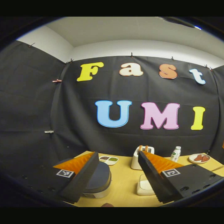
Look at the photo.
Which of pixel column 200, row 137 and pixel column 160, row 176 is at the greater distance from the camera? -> pixel column 200, row 137
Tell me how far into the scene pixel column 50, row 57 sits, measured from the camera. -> 88.6 cm
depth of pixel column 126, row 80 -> 91.1 cm
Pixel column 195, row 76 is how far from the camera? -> 69.7 cm
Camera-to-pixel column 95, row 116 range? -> 95.2 cm
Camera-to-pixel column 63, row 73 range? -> 112.0 cm
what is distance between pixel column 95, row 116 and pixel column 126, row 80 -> 49.2 cm
